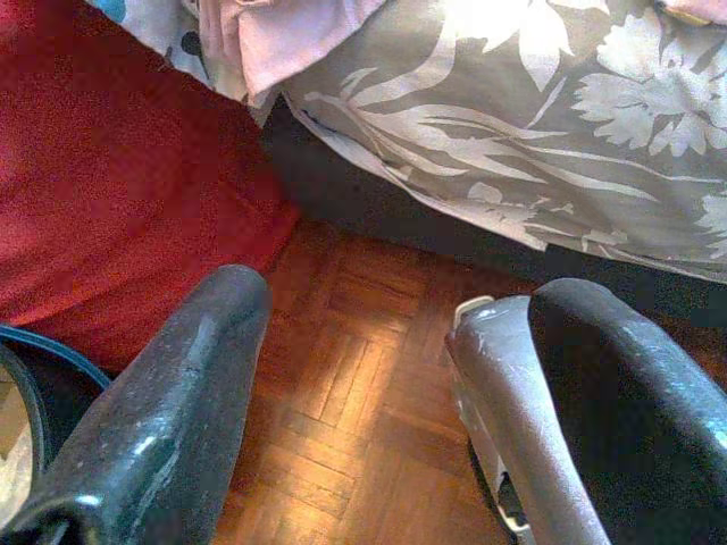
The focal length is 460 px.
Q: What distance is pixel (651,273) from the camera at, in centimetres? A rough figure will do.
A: 44 cm.
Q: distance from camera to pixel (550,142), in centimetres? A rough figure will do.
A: 32 cm.
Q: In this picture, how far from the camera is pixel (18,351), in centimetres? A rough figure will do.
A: 41 cm.
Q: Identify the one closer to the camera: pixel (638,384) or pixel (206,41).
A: Pixel (638,384).
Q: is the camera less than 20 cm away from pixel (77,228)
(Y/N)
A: N.
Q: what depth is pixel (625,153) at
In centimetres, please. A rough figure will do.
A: 31 cm.
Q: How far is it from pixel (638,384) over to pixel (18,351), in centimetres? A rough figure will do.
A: 50 cm.
